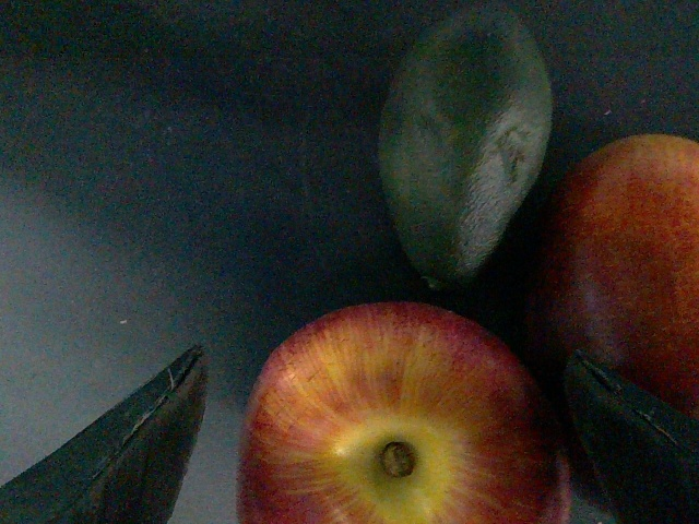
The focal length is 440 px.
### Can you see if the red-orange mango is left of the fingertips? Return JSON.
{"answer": false}

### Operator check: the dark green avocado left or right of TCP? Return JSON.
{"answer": "right"}

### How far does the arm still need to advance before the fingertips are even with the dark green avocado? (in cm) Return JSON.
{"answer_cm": 4.9}

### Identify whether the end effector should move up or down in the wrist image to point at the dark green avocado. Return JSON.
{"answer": "up"}

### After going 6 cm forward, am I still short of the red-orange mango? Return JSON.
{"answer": false}

